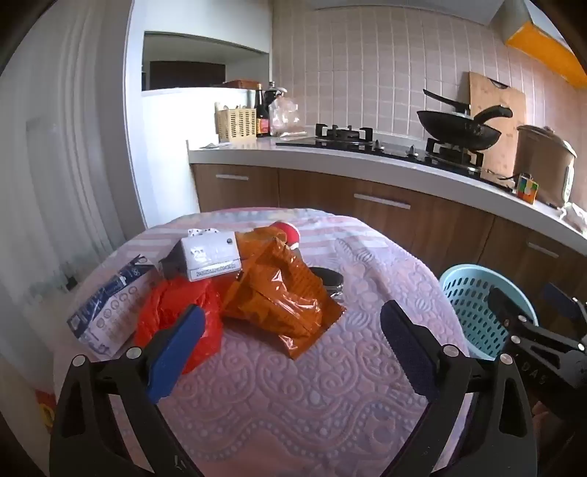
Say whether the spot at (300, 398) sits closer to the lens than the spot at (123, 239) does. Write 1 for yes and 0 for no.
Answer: 1
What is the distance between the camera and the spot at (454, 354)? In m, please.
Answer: 0.061 metres
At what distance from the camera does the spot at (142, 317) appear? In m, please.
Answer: 0.163 metres
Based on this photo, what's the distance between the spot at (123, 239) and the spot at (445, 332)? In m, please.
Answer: 1.194 metres
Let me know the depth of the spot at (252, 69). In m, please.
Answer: 0.997 metres
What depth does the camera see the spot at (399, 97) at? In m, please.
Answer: 0.784 metres
